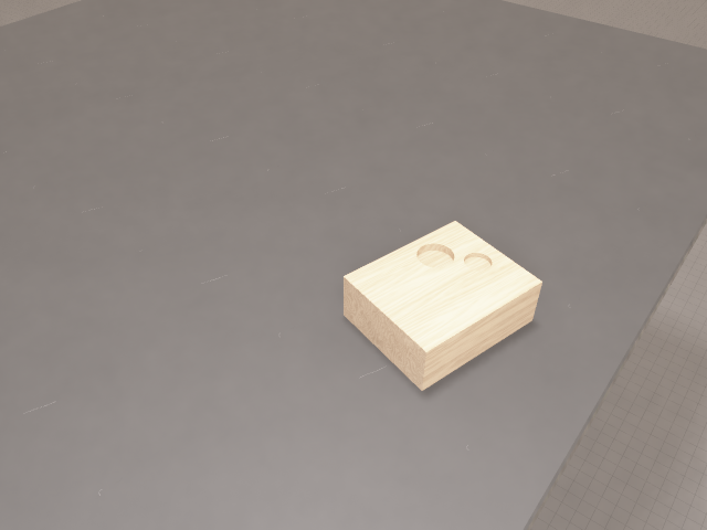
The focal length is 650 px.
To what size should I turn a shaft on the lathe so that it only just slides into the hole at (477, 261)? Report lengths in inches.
1.0 inches

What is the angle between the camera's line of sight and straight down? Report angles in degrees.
49 degrees

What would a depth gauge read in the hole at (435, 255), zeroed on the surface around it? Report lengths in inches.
0.3 inches

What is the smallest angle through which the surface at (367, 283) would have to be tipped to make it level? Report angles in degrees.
0 degrees

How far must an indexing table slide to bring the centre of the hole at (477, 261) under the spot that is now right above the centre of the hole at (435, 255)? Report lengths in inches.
1.5 inches

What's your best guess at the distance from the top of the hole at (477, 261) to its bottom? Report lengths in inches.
0.2 inches

